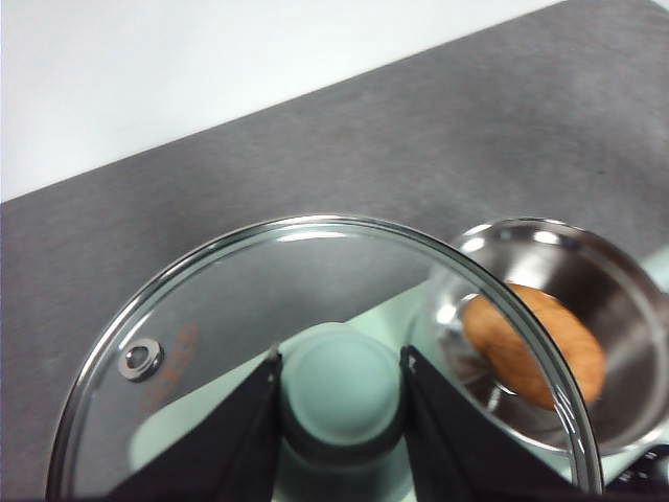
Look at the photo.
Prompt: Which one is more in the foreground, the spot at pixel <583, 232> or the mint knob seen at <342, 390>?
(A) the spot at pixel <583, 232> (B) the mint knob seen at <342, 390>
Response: (B)

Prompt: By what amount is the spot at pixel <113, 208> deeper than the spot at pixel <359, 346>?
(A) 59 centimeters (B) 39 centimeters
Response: (B)

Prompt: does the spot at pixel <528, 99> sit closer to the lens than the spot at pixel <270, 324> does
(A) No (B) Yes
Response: (A)

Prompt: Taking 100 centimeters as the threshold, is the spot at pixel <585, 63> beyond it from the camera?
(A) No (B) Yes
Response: (A)

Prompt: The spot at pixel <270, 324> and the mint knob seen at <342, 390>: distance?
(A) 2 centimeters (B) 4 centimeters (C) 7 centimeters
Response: (C)

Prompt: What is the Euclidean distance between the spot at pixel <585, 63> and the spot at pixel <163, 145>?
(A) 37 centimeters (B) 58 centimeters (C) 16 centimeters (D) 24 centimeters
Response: (B)

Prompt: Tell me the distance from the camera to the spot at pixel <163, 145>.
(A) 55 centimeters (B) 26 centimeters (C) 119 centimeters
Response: (A)

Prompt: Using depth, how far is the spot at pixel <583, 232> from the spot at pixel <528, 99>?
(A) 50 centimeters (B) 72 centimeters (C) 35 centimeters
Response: (C)

